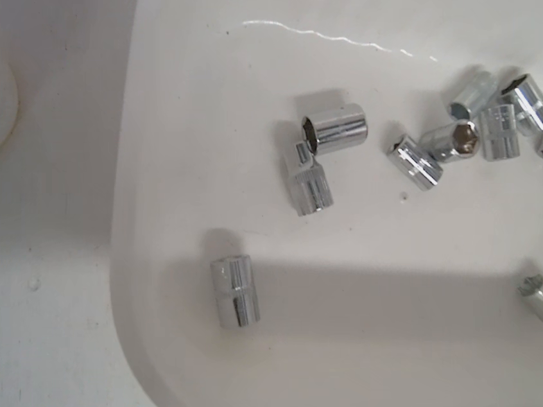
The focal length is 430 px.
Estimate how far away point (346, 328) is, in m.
0.21
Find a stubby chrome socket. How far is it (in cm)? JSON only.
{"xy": [232, 270], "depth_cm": 18.9}
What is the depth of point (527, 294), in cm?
23.3
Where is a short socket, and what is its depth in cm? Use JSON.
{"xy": [334, 128], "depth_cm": 20.0}
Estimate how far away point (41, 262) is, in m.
0.17
